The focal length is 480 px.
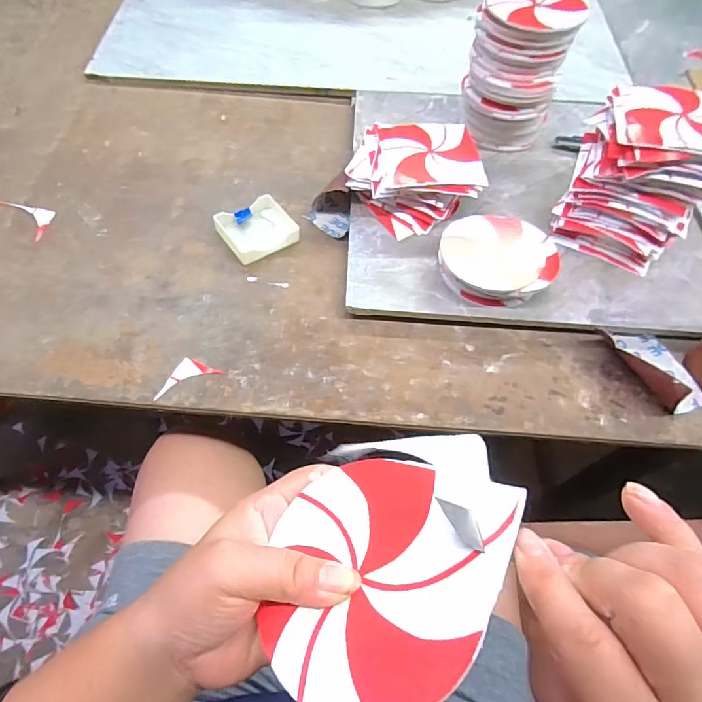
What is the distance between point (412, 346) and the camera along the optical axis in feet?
1.589

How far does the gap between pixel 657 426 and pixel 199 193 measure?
1.792 feet

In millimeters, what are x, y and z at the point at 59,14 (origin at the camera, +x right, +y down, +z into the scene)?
(-476, -545, 782)

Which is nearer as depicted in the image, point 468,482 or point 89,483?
point 468,482

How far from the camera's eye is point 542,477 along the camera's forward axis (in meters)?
1.061

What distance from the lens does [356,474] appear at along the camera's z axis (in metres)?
0.219

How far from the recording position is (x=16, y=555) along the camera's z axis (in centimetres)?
93.0

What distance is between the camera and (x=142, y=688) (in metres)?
0.189

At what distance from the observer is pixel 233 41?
2.491ft

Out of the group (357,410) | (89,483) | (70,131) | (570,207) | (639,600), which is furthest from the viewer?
(89,483)

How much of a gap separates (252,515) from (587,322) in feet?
1.316

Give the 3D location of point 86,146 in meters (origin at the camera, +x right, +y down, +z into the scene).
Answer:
(-0.345, -0.265, 0.617)

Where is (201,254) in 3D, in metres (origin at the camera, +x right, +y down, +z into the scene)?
(-0.169, -0.108, 0.536)

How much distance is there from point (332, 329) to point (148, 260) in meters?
0.224

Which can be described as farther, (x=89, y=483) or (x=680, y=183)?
(x=89, y=483)

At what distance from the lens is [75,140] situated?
0.622m

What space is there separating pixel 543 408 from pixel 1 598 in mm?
1094

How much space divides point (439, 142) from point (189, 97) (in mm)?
375

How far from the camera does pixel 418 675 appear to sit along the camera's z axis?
0.161m

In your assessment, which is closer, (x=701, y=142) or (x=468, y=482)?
(x=468, y=482)

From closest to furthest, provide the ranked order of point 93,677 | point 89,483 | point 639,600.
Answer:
point 639,600
point 93,677
point 89,483

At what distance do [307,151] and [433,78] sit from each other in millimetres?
246

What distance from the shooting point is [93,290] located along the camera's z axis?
1.625ft
